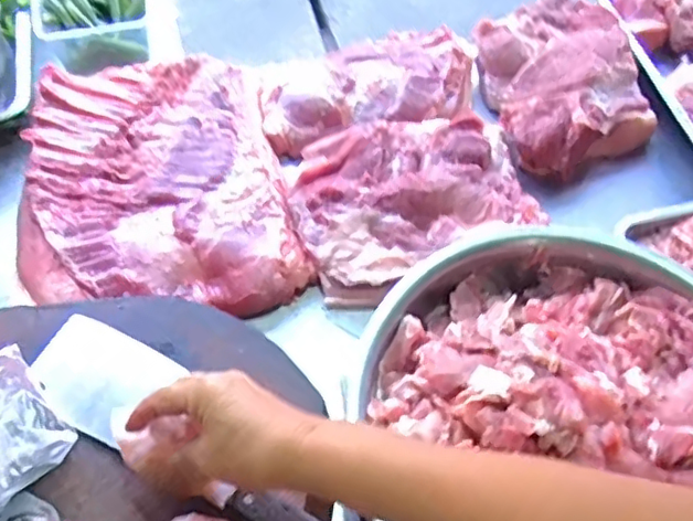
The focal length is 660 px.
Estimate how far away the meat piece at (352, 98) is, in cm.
88.9
